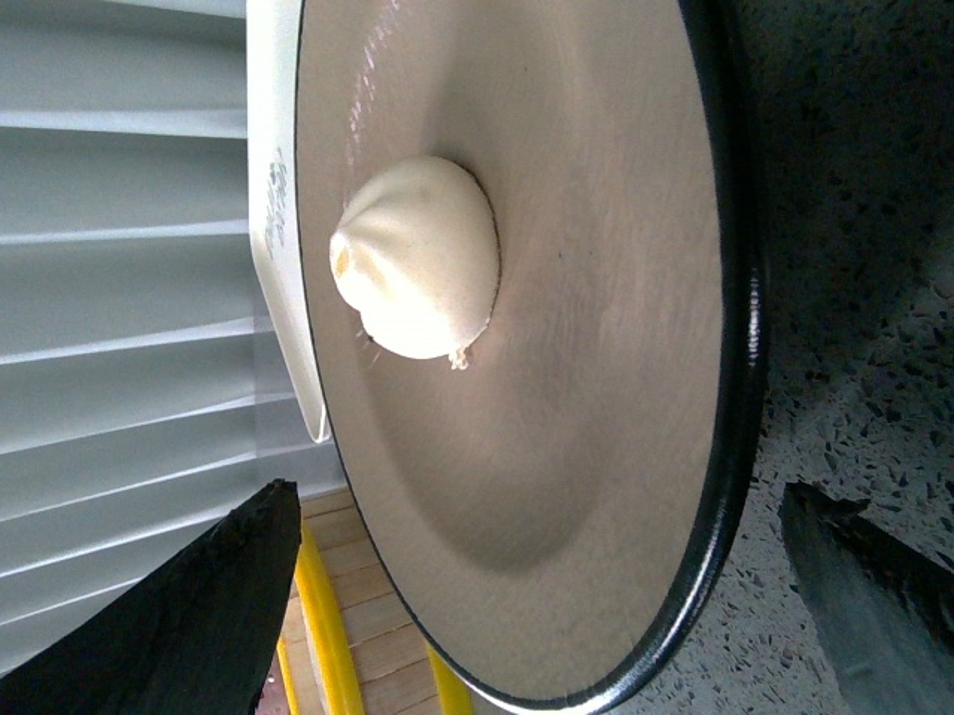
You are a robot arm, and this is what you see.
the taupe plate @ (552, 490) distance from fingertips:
0.05 m
